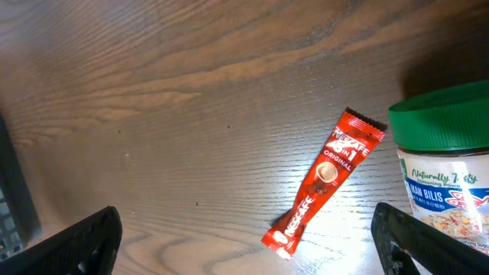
fingertips to the green-lidded jar at 438,119 under 2.1 inches?

Nope.

Sideways move to line up with the red sachet at 355,137, please.

Right 3.5 inches.

What forward advance puts the fingertips level with the red sachet at 355,137?

4.1 inches.

